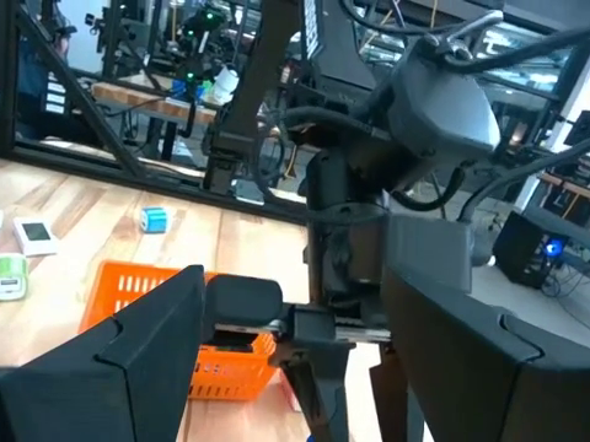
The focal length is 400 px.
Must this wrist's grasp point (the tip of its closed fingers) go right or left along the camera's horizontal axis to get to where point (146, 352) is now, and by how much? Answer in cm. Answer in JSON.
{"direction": "left", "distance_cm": 2.7}

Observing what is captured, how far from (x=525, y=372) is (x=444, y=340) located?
0.066 ft

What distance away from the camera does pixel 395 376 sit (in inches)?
9.16

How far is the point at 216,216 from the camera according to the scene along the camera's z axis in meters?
0.65

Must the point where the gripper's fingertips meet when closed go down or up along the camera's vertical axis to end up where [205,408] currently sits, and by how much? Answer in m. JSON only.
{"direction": "down", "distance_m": 0.128}

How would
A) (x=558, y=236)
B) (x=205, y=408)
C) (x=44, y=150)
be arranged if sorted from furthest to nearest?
(x=558, y=236), (x=44, y=150), (x=205, y=408)

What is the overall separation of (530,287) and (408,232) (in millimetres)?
3449

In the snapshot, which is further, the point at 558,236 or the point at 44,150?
the point at 558,236

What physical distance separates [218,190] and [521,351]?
2.145 ft

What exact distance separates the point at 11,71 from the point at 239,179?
0.40m

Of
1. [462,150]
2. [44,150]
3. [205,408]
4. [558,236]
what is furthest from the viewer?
[558,236]

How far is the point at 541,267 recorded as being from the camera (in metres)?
3.10

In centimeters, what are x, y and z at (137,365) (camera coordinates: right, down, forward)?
(-2.5, 2.3, 6.2)

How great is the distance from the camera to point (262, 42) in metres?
0.52

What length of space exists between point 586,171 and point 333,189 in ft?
12.91

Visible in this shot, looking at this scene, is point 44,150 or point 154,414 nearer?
point 154,414

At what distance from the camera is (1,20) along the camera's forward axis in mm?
537

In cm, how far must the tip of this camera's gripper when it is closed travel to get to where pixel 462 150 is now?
13.0

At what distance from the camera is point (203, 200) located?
2.236 ft

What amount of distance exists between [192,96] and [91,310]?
1.49 m

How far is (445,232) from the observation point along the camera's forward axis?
0.19 m

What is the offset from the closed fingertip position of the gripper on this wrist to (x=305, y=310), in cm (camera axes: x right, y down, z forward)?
(0.3, 3.0, 10.4)

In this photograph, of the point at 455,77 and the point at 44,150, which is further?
the point at 44,150

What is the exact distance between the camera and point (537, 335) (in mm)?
69

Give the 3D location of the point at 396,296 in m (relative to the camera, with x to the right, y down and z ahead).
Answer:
(0.024, 0.018, 0.099)

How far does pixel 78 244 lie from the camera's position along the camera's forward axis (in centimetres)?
45.7

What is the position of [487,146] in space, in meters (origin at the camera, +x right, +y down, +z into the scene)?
(0.094, -0.037, 0.203)
